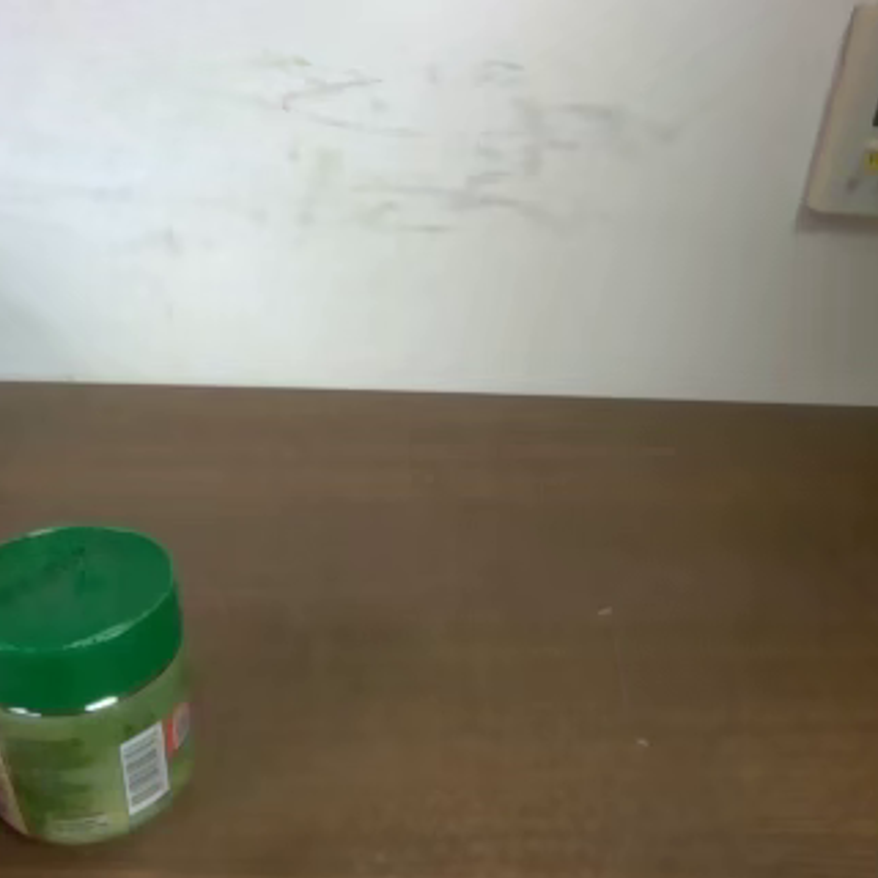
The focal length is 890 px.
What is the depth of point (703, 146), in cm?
58.2
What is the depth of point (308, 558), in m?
0.442
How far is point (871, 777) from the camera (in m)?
0.340
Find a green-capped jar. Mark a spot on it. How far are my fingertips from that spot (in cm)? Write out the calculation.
Where the fingertips would meet: pixel (426, 817), depth ≈ 9.5 cm
Green-capped jar: pixel (67, 599), depth ≈ 26.5 cm
Ahead = object depth - fingertip depth = 26.5 - 9.5 = 17.0 cm
Right of the fingertips ≈ -10.8 cm
Down from the fingertips ≈ -0.2 cm
Distance = sqrt(ahead^2 + right^2 + down^2) = sqrt(17.0^2 + (-10.8)^2 + (-0.2)^2) = 20.1 cm
